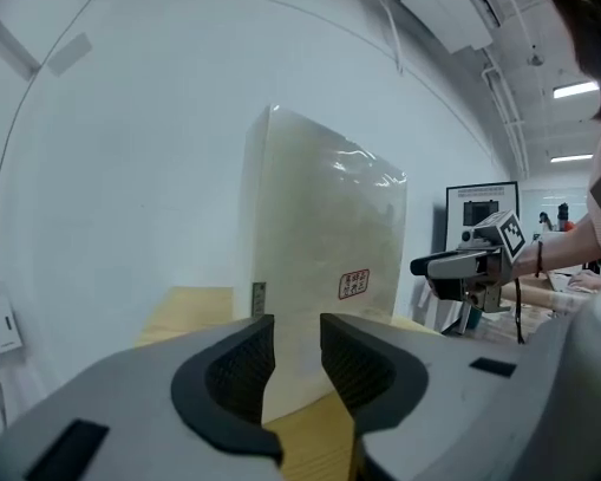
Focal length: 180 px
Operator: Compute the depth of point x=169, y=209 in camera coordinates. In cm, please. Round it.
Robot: Its depth is about 44 centimeters.
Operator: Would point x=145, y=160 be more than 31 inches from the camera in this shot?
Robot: Nope.
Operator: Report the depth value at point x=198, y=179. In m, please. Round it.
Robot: Depth: 0.46 meters.
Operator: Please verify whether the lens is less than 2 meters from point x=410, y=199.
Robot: Yep.
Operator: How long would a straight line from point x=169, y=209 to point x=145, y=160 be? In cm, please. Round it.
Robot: Close to 16 centimeters.
